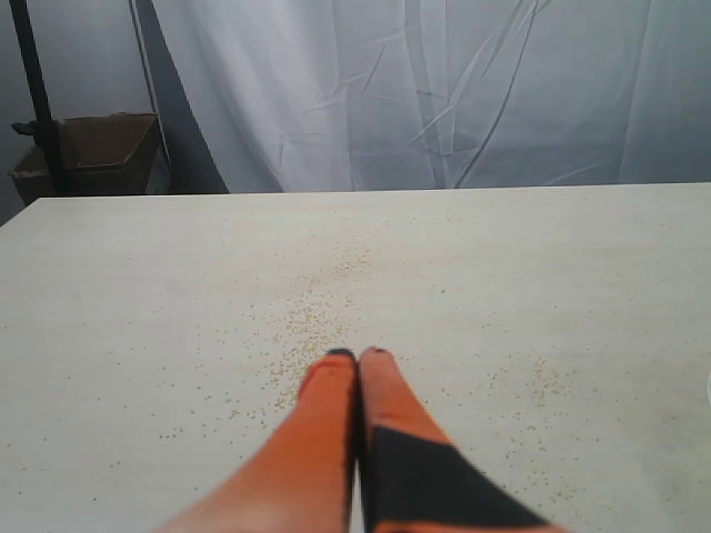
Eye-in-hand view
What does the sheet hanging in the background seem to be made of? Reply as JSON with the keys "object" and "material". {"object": "hanging sheet", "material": "thin plastic or fabric"}
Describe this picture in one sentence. An orange and black gripper points out over a pale tabletop scattered with small tan crumbs or grains, with a translucent sheet hanging behind it and an open brown box at the back left.
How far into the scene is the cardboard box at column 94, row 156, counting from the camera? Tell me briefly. Depth: 104.2 cm.
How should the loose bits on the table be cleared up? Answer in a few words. Sweep them gently into a pile.
